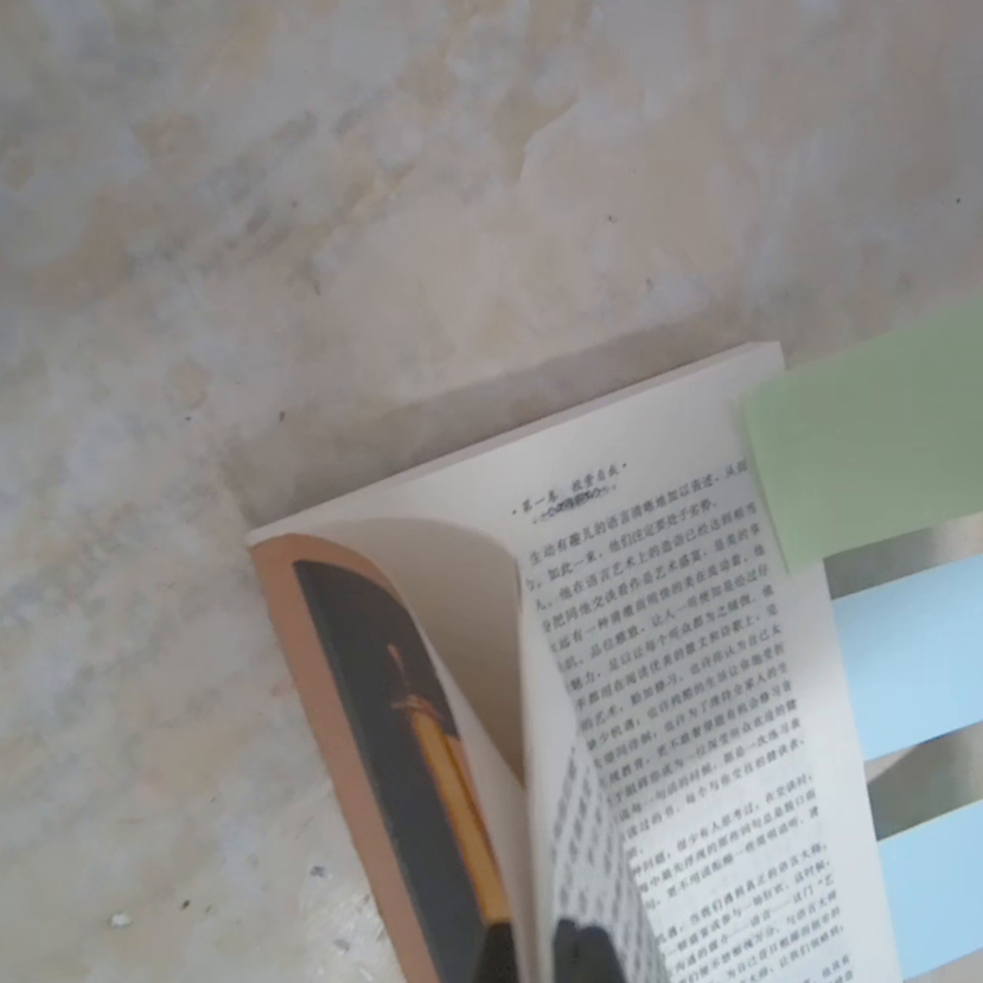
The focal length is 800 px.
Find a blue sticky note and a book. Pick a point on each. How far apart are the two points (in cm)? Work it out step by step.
Blue sticky note: pixel (933, 656), depth ≈ 24.6 cm
Book: pixel (656, 731), depth ≈ 22.1 cm
Difference across the image ≈ 9.2 cm
Depth difference = 24.6 − 22.1 = 2.5 cm
Distance = √(difference across the image² + depth difference²) = √(9.2² + 2.5²) = 9.5 cm
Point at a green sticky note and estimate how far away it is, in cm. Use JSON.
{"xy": [910, 434], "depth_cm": 20.7}
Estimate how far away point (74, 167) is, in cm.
16.4
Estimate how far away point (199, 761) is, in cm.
18.6
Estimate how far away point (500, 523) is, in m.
0.20
